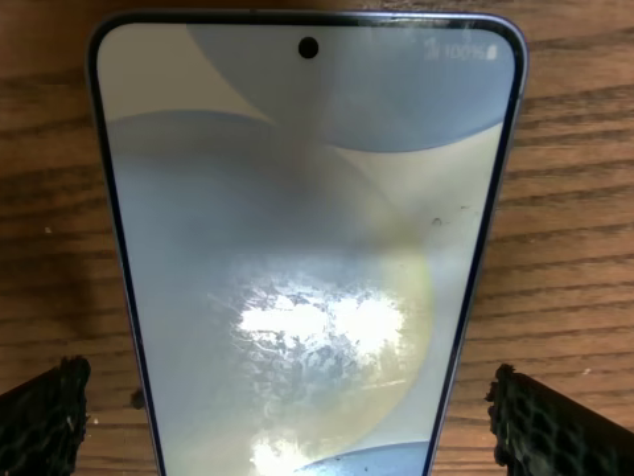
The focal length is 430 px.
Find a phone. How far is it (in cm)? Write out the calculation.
Position in the image: (305, 238)
Opposite edges: (118, 243), (485, 243)
Size in the image = 485 - 118 = 367 px
Actual size ~ 7.6 cm
Depth = focal length * actual size / size in the image = 430 * 7.6 / 367 = 8.9 cm
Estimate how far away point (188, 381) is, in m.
0.103
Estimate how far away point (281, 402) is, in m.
0.107
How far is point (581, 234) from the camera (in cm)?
9.7
